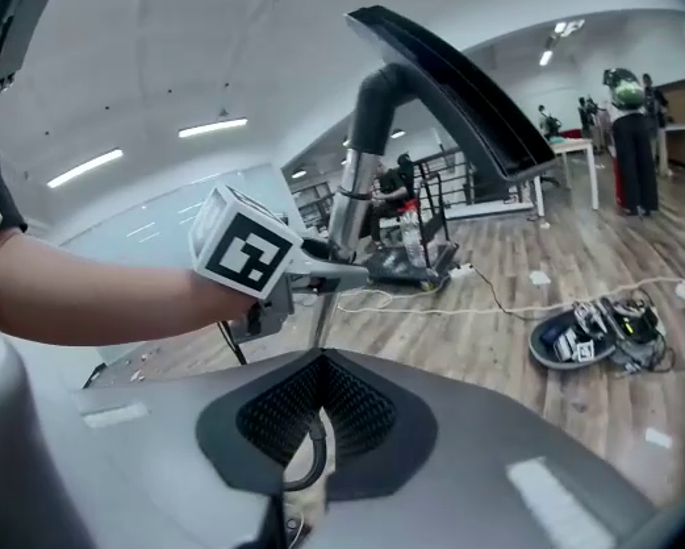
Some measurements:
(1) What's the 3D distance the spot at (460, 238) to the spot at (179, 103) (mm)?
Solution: around 4903 mm
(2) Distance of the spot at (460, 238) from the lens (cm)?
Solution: around 212.0 cm
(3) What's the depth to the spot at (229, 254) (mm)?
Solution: around 128 mm
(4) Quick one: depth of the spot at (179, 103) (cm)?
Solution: around 205.0 cm
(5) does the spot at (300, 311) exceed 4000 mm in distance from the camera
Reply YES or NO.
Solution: NO
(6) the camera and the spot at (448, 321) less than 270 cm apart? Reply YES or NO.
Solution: YES
